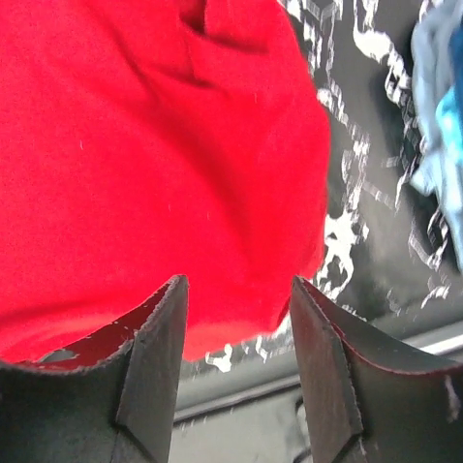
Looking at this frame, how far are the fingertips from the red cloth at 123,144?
About 19.7 centimetres.
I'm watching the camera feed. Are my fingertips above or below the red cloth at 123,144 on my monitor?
Below.
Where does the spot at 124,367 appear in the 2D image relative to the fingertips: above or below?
Below.
